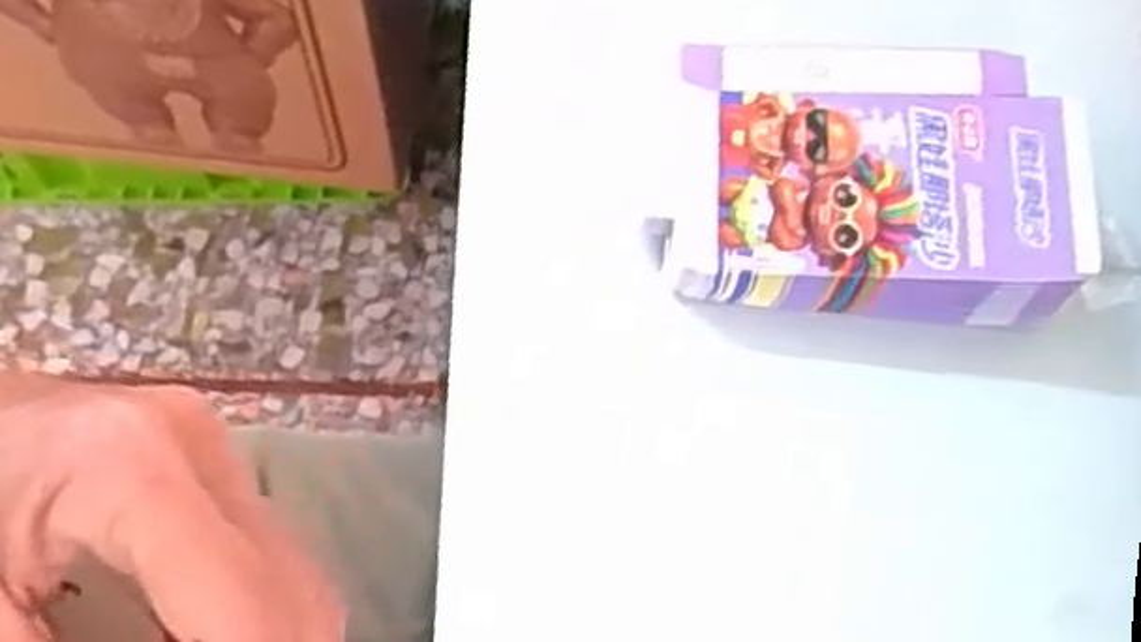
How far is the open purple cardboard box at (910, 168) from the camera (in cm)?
41.0
